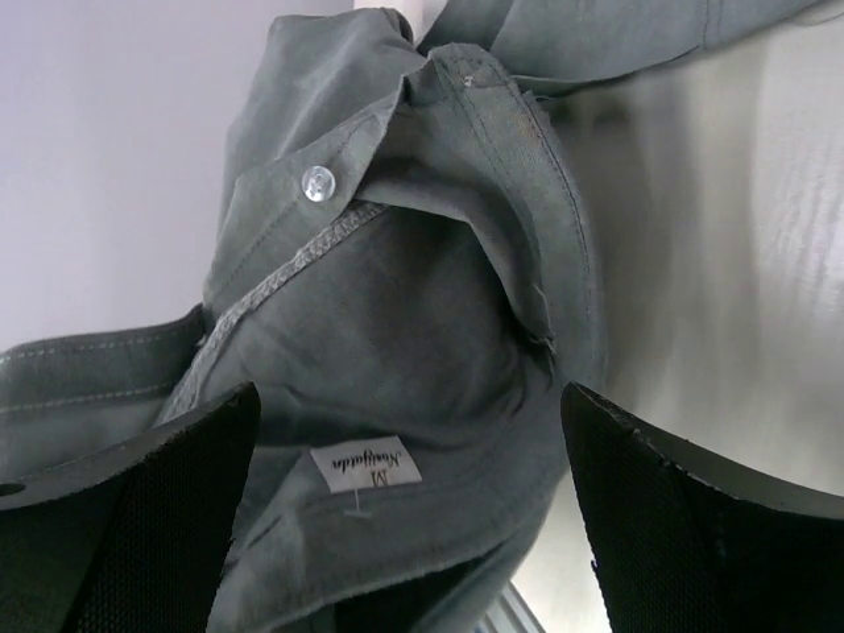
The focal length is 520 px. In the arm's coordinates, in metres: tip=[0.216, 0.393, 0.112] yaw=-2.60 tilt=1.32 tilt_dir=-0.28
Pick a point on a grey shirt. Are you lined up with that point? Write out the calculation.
Grey shirt: at (397, 330)
Spot straight below the gripper: (666, 371)
Gap right in the image ≈ -0.026 m
Gap up in the image ≈ 0.015 m
Image right, in the arm's axes = (cos(yaw), sin(yaw)) = (cos(-2.60), sin(-2.60)) = (-0.857, -0.516)
Image up, in the arm's axes = (-sin(yaw), cos(yaw)) = (0.516, -0.857)
Move = gap right × image right + gap up × image up = -0.026 × (-0.857, -0.516) + 0.015 × (0.516, -0.857) = (0.030, 0.001) m
Goal = tip + move = (0.216, 0.393) + (0.030, 0.001) = (0.246, 0.394) m
Distance to move = √(0.030² + 0.001²) = 0.030 m
Lined up (within 0.02 m)? 0.030 ≥ 0.02, so no
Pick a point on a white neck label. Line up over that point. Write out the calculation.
White neck label: at (367, 464)
Spot straight below the gripper: (666, 371)
Gap right in the image ≈ -0.011 m
Gap up in the image ≈ -0.025 m
Image right, in the arm's axes = (cos(yaw), sin(yaw)) = (cos(-2.60), sin(-2.60)) = (-0.857, -0.516)
Image up, in the arm's axes = (-sin(yaw), cos(yaw)) = (0.516, -0.857)
Move = gap right × image right + gap up × image up = -0.011 × (-0.857, -0.516) + (-0.025) × (0.516, -0.857) = (-0.003, 0.027) m
Goal = tip + move = (0.216, 0.393) + (-0.003, 0.027) = (0.213, 0.420) m
Distance to move = √((-0.003)² + 0.027²) = 0.027 m
Already lined up (within 0.02 m)? 0.027 ≥ 0.02, so no
